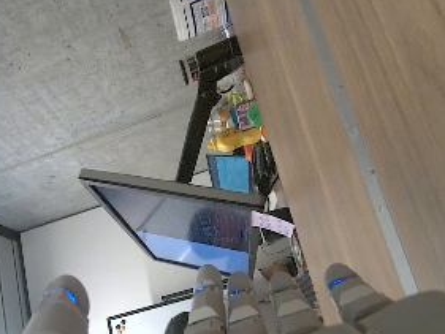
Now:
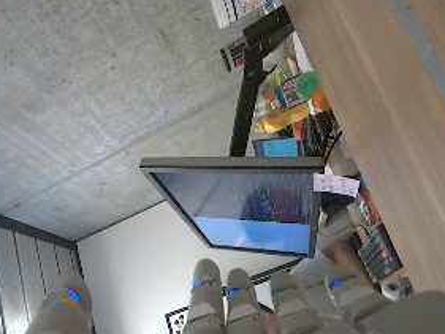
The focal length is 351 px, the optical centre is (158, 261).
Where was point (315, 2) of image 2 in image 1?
[264, 44]
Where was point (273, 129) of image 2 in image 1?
[225, 148]
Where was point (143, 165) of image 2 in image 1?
[85, 177]
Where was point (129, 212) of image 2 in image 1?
[78, 208]
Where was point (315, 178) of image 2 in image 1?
[254, 215]
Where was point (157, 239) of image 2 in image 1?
[106, 239]
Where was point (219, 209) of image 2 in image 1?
[163, 228]
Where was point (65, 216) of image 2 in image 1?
[9, 204]
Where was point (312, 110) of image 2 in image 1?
[262, 137]
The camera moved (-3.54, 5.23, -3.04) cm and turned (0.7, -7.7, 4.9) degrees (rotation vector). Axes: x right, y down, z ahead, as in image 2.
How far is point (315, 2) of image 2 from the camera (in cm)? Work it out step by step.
Match in image 1: (264, 44)
Lens distortion: small, but non-square pixels can throw off triangulation
Depth ~ 44.8 cm
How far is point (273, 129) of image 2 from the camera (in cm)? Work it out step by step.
Match in image 1: (225, 148)
Lens distortion: small, but non-square pixels can throw off triangulation
Depth ~ 128.6 cm
